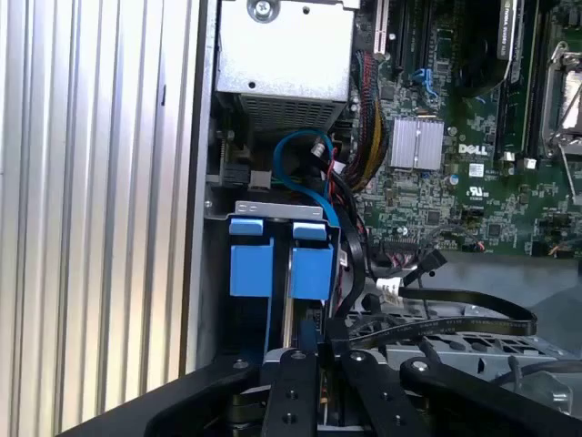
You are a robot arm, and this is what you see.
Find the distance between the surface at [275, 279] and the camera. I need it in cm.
Close to 19.2 centimeters.

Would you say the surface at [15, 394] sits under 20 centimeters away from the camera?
no

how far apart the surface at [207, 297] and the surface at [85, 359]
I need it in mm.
Somewhere around 214 millimeters.

